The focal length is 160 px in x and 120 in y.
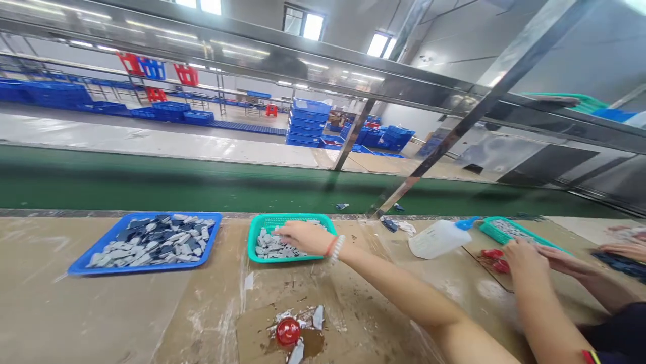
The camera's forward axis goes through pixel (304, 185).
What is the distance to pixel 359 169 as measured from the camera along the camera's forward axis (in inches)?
40.12

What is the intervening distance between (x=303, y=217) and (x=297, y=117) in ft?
5.87

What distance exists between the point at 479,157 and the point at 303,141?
174.1 centimetres

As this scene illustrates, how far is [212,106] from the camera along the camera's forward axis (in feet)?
16.39

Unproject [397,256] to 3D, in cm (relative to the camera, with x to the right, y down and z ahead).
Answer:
(26.1, 26.6, 45.5)

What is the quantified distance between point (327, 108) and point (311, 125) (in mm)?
280

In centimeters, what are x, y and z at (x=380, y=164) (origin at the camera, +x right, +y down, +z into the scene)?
(50.7, -18.5, 107.2)

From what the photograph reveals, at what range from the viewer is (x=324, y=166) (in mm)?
933

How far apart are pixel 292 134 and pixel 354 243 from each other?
77.53 inches

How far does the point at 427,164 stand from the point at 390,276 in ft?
1.11

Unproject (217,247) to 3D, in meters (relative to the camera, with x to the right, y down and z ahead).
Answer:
(-0.211, 0.198, 0.388)

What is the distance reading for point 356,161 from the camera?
114.3 centimetres

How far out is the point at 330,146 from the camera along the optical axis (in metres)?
2.18

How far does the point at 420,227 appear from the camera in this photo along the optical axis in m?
0.58

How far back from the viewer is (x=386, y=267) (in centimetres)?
25.9

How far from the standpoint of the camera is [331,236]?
0.30 m

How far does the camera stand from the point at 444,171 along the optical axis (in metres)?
1.23
